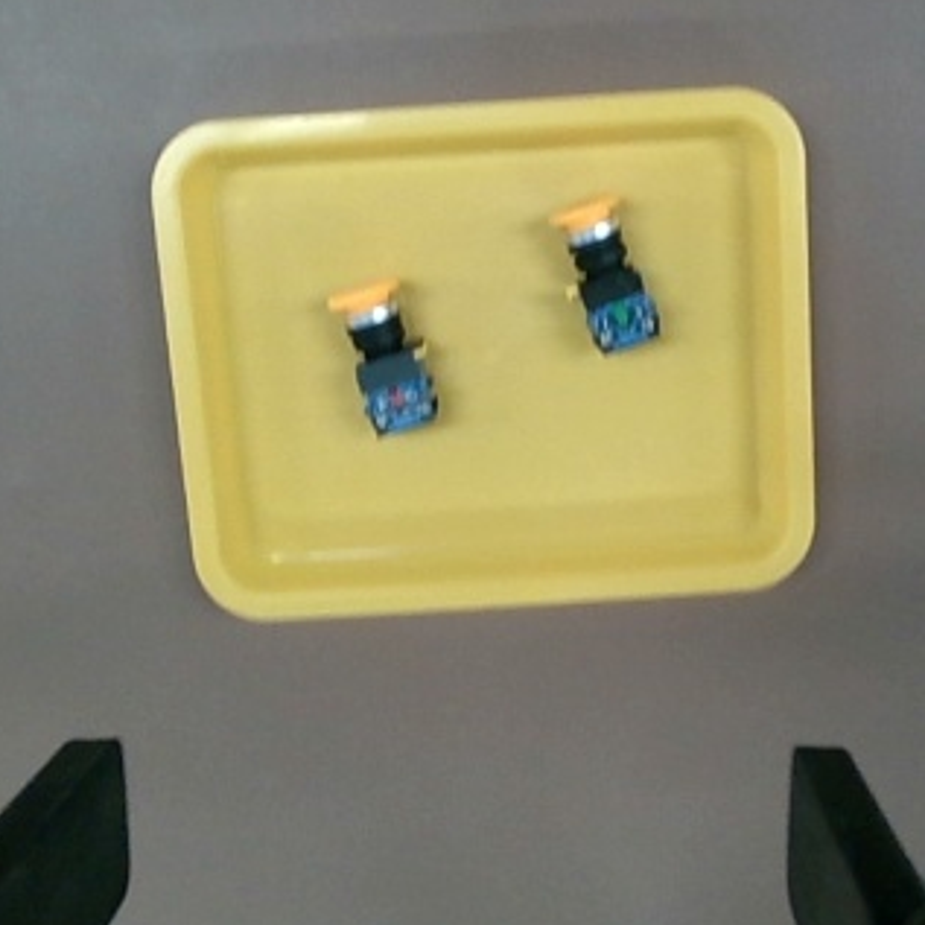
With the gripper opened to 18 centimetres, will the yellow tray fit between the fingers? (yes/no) no
